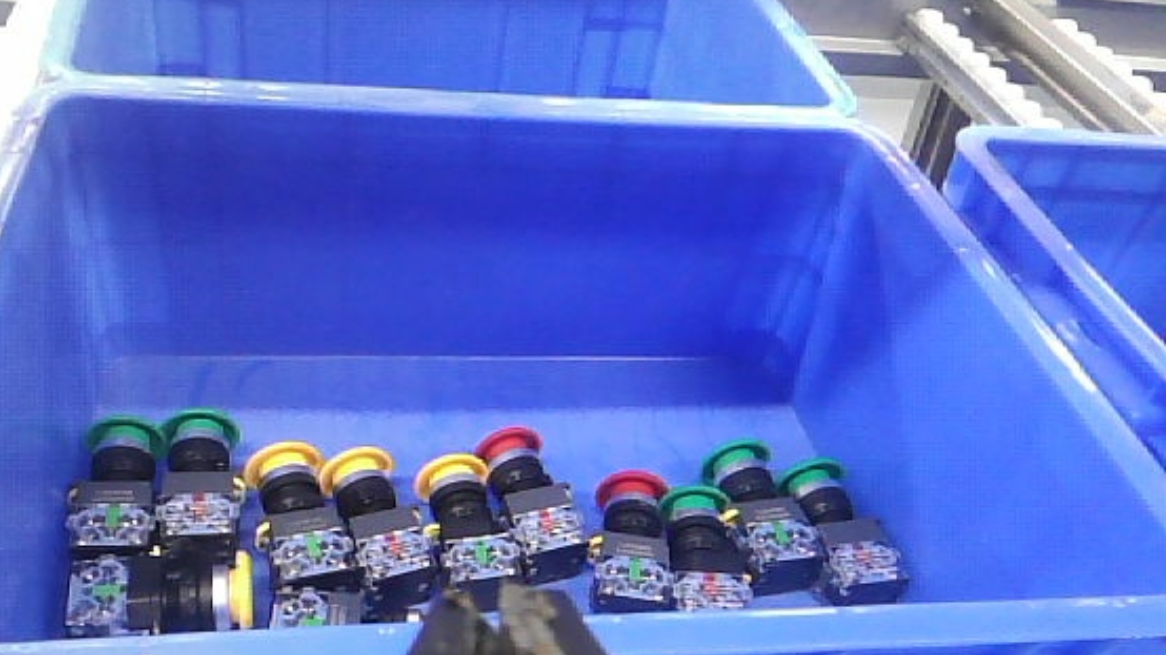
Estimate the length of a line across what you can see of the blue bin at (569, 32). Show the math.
Real size ≈ 42.6 cm
Edge pixels: (57, 15), (808, 41)
Size in the image = √((808 − 57)² + (41 − 15)²) = 751 px
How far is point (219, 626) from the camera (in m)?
0.444
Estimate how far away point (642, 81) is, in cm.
81.5
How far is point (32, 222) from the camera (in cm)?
43.2
